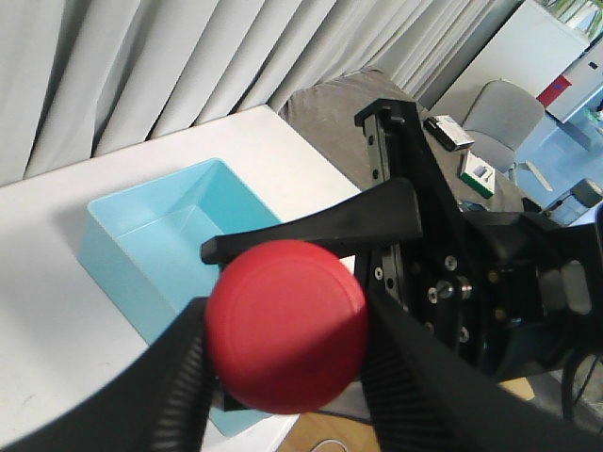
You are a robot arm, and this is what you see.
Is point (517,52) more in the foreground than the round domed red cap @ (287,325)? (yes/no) no
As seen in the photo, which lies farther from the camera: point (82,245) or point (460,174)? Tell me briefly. point (460,174)
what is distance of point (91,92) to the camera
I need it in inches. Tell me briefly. That's 22.3 inches.
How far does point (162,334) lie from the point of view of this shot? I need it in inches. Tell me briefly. About 3.8 inches from the camera.
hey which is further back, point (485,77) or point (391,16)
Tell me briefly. Point (485,77) lies farther out.
